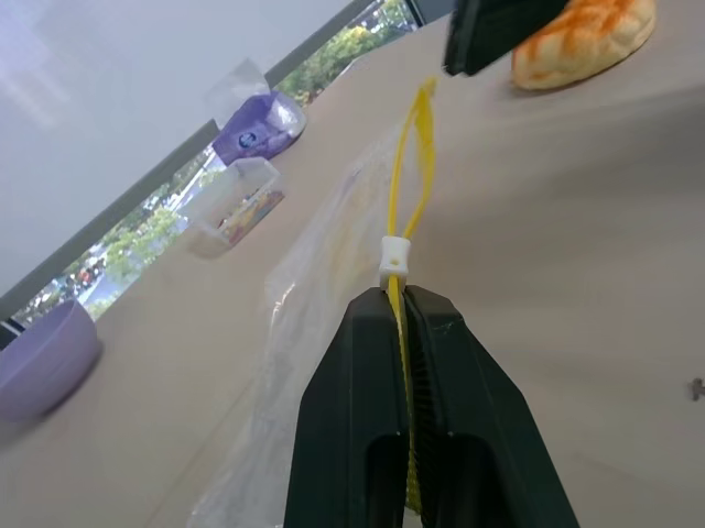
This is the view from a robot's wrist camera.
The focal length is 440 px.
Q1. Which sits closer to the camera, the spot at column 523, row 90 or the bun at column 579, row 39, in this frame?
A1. the bun at column 579, row 39

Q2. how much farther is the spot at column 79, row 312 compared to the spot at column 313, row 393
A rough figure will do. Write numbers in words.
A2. thirty-three centimetres

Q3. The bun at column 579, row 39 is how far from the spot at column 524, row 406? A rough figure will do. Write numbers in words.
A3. twenty-five centimetres

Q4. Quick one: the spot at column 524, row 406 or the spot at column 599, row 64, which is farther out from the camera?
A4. the spot at column 599, row 64

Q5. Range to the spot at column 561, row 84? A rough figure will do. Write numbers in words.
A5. twenty-seven centimetres

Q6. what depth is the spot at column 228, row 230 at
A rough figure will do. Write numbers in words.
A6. forty-two centimetres

